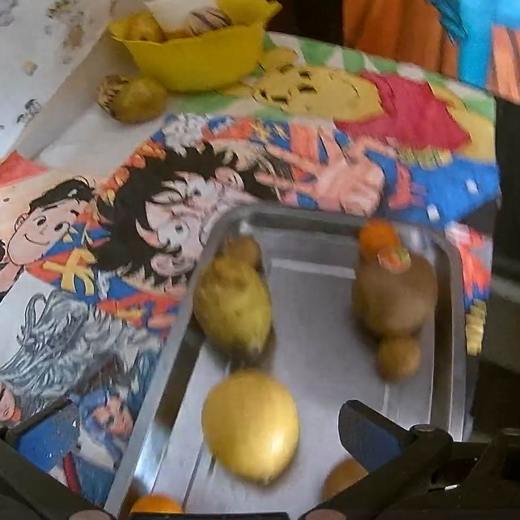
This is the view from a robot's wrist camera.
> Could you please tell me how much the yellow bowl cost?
I'm sorry, but I can't tell the bowl's price from the photo.
> Which of these two is further from the camera: the greenish-yellow fruit at (234,306), the yellow bowl at (198,52)?
the yellow bowl
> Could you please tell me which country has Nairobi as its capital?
Nairobi is the capital of Kenya.
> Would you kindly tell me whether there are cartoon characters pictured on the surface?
Yes, there are.
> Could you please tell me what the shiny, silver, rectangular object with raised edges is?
A metal tray.
